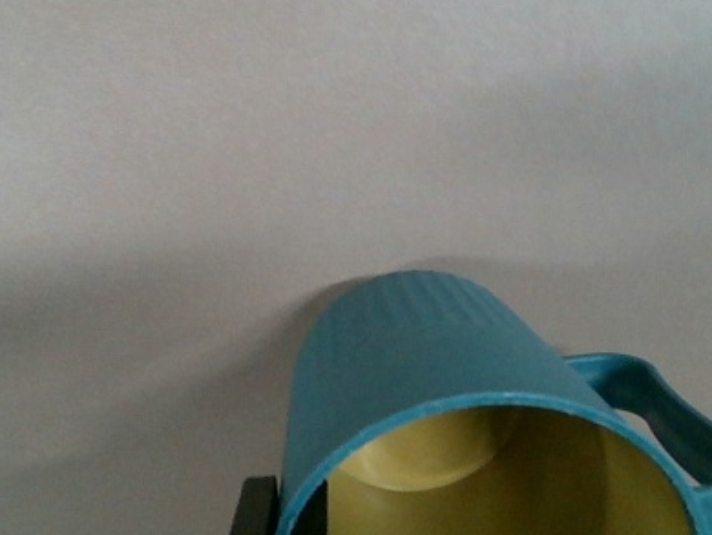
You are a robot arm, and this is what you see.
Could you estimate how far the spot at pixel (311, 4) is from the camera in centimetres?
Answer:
22.2 centimeters.
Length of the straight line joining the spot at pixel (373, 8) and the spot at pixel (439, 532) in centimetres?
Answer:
16.1 centimeters.
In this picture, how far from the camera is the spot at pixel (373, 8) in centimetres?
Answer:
22.4 centimeters.
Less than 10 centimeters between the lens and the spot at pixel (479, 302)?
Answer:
No.
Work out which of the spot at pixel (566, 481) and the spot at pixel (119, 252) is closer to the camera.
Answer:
The spot at pixel (566, 481).
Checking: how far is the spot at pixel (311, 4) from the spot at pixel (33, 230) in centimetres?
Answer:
11.8 centimeters.
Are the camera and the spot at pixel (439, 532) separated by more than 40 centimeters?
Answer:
No.
